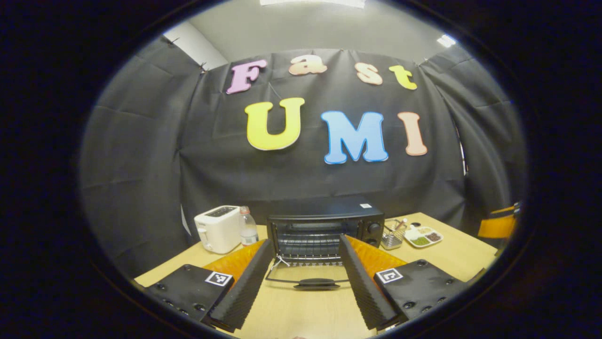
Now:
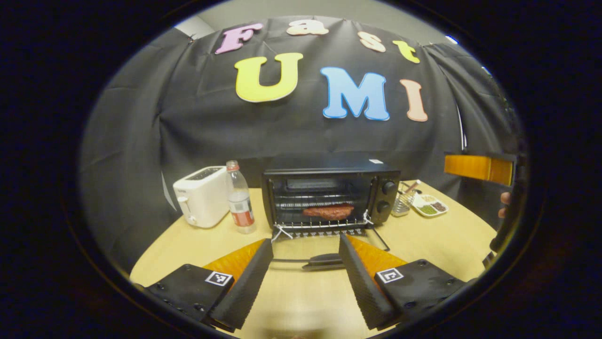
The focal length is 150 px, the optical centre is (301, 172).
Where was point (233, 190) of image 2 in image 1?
[245, 227]
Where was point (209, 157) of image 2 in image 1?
[224, 196]
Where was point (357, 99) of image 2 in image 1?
[356, 142]
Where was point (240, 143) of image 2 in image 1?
[252, 185]
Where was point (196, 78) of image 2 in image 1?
[211, 120]
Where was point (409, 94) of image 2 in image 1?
[407, 128]
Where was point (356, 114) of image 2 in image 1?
[355, 158]
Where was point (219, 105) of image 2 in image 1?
[233, 149]
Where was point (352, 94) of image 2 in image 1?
[351, 138]
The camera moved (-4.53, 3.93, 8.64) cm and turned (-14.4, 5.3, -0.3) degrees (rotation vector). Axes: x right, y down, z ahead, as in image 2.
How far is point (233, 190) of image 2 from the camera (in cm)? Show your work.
Same point in image 1: (245, 227)
Lens distortion: too large to triangulate
Estimated depth ≈ 32.5 cm
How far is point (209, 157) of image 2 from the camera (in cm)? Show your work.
Same point in image 1: (224, 196)
Lens distortion: too large to triangulate
Estimated depth ≈ 62.8 cm
